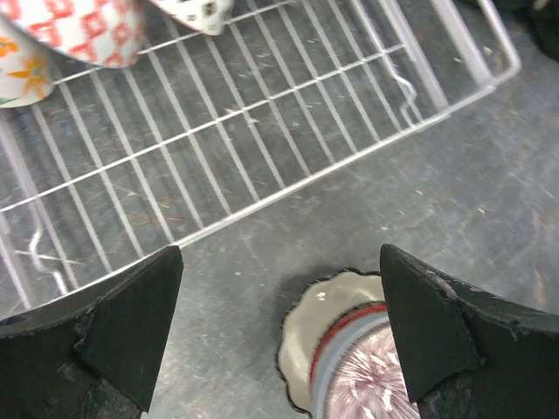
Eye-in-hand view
hey which is further back, pixel (341,317) or pixel (414,264)
Pixel (341,317)

How distant is pixel (226,162) from pixel (410,399)?
About 27.3 centimetres

From where this photo was taken, how far away is pixel (410,399)?
About 11.5 centimetres

